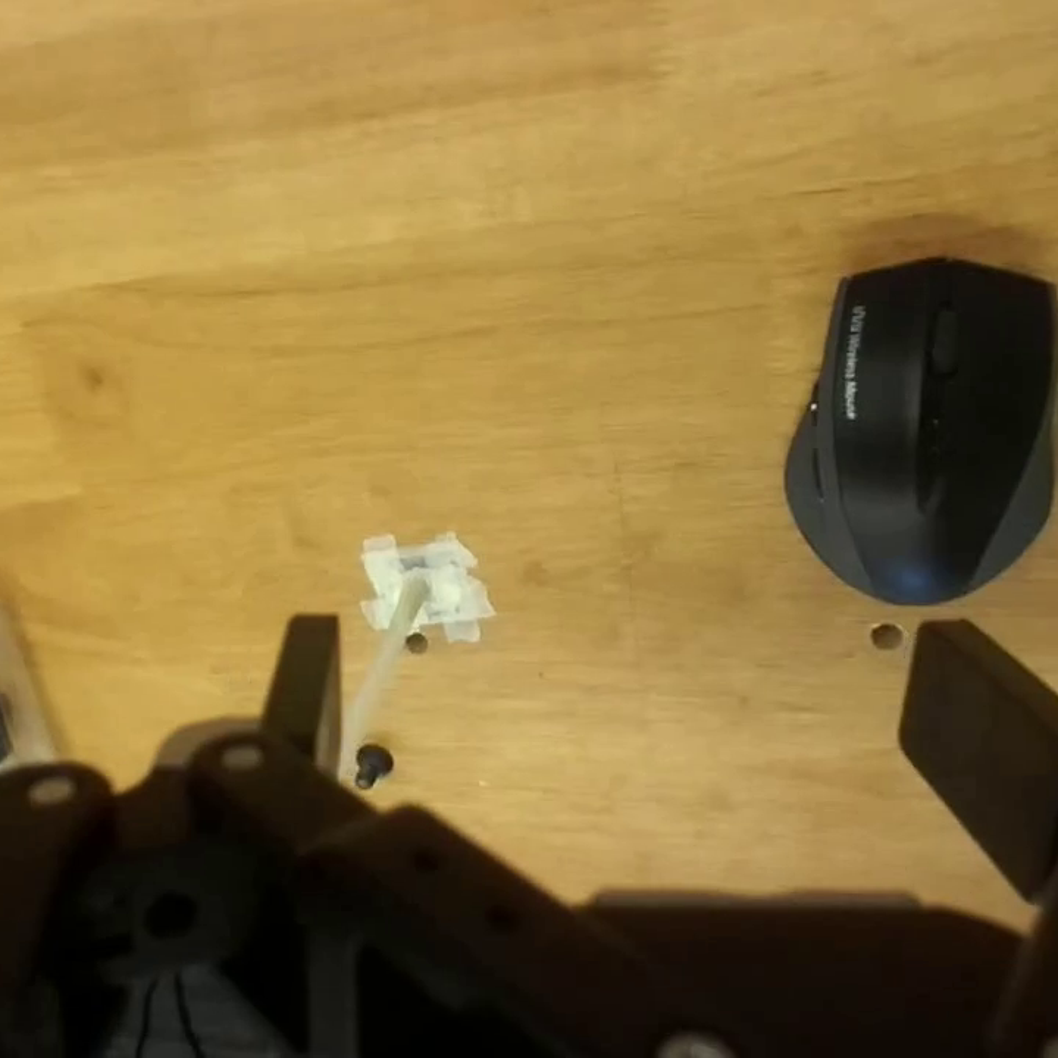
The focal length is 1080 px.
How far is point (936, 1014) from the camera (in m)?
0.08
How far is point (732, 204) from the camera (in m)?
0.31
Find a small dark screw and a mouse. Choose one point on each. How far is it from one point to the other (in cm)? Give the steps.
Small dark screw: pixel (375, 761), depth ~ 43.0 cm
Mouse: pixel (919, 441), depth ~ 28.5 cm
Difference across the image ~ 18.9 cm
Depth difference = 43.0 - 28.5 = 14.5 cm
Total distance = sqrt(difference across the image**2 + depth difference**2) = sqrt(18.9**2 + 14.5**2) = 23.8 cm
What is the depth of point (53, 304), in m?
0.39
